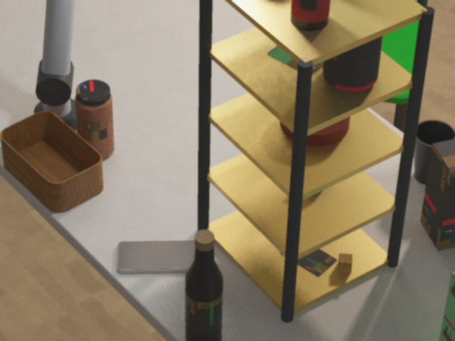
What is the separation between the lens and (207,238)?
2.164 meters

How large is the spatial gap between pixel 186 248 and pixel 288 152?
1.031 ft

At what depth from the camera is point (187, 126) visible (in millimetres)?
2711

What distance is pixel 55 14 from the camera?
251.1 centimetres

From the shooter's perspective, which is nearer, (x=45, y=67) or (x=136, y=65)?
(x=45, y=67)

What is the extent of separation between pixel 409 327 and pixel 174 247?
16.76 inches

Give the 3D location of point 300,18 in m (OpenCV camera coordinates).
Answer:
(0.104, -0.218, 2.041)

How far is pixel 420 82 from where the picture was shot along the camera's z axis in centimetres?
217.4

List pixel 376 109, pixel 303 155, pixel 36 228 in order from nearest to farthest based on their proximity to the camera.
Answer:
pixel 303 155
pixel 36 228
pixel 376 109

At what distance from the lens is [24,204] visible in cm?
387.0

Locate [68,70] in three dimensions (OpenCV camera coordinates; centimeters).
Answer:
(-29.2, -18.3, 261.5)

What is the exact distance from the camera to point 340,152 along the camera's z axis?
2252 millimetres

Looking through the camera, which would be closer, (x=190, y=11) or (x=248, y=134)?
(x=248, y=134)

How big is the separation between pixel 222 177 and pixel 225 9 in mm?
692

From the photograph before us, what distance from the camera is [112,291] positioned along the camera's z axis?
11.941ft

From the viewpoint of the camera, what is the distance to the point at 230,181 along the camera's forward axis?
7.841ft

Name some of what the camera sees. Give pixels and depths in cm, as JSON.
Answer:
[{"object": "bottle", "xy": [203, 292], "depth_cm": 220.7}, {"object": "block", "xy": [345, 263], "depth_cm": 240.4}]

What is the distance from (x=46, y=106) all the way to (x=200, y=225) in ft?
1.320
